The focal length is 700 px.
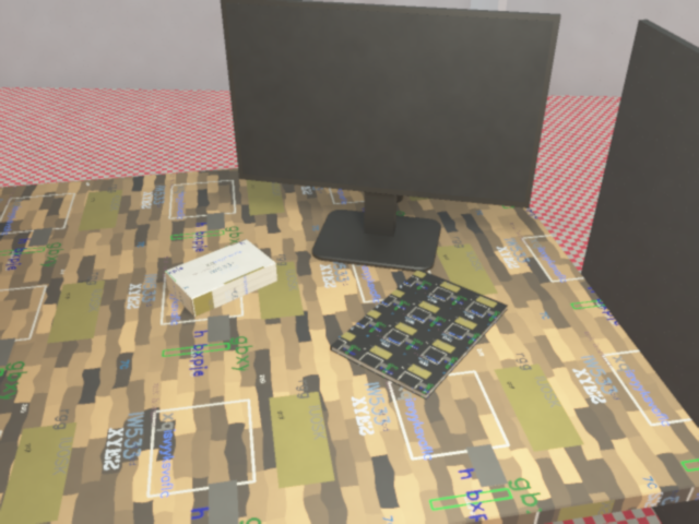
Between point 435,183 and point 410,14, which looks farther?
point 435,183

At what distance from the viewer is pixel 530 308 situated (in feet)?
3.69

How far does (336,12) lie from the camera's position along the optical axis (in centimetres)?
106.3

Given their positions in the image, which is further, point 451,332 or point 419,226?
point 419,226

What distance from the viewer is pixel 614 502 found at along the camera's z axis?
2.730ft

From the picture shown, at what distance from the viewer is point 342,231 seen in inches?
51.04

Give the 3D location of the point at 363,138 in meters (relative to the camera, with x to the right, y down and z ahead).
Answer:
(0.023, -0.208, 1.172)

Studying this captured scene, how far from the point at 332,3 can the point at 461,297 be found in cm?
50.0

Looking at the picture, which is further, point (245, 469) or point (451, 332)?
point (451, 332)

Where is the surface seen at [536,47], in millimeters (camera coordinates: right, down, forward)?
(277, -317, 1030)

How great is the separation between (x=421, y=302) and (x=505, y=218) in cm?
33.2

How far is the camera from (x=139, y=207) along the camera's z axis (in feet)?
4.57

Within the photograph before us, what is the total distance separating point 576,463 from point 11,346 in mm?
823

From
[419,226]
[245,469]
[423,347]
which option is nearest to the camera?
[245,469]

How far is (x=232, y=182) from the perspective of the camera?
1.48 meters

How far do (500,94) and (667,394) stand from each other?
19.78 inches

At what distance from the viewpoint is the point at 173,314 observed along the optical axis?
43.86 inches

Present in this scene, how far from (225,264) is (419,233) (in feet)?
1.20

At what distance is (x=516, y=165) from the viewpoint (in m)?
1.14

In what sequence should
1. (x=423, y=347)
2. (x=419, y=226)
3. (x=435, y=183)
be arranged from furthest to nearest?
(x=419, y=226)
(x=435, y=183)
(x=423, y=347)

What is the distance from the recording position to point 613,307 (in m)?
1.74

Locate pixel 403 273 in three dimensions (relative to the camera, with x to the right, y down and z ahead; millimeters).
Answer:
(93, 20, 1204)

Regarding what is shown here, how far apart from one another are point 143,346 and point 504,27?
2.348 ft
